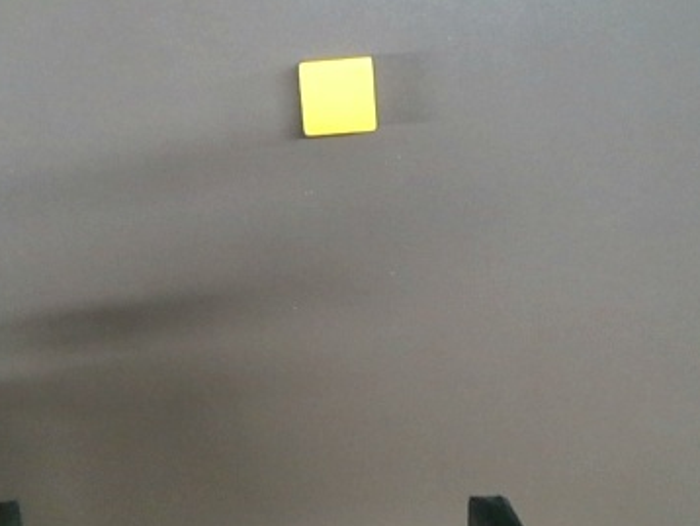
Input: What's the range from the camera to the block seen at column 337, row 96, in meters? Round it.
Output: 0.51 meters.
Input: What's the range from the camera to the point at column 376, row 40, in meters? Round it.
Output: 0.54 meters.
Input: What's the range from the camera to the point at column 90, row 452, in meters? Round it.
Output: 0.65 meters.
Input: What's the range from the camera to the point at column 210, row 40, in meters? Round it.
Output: 0.54 meters.
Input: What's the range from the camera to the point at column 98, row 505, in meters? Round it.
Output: 0.66 meters.
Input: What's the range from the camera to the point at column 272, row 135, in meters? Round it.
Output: 0.56 meters.
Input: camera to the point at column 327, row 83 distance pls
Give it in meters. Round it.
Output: 0.51 meters.
